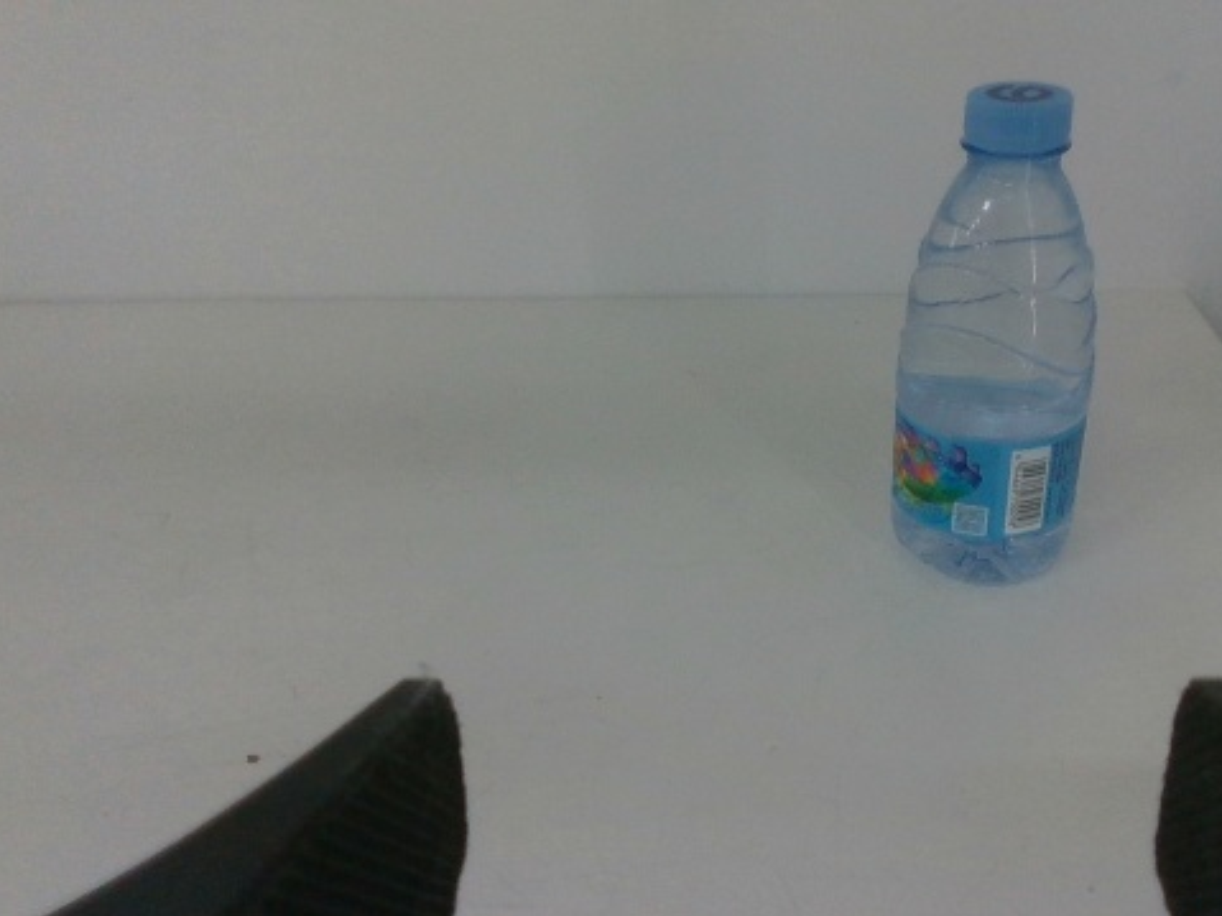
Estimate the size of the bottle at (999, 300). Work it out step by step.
Real size ≈ 16.2 cm
Edges: (982, 583), (1013, 83)
Size in pixels = √((1013 − 982)² + (583 − 83)²) = 501 px
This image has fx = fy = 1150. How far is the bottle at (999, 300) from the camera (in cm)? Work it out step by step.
Distance from the camera = focal length × real size / size in pixels = 1150 × 16.2 / 501 = 37.2 cm
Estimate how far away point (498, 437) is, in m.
0.506
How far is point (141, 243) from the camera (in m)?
0.623
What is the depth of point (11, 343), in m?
0.600
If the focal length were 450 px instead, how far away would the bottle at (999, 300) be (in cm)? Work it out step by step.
Distance from the camera = focal length × real size / size in pixels = 450 × 16.2 / 501 = 14.6 cm
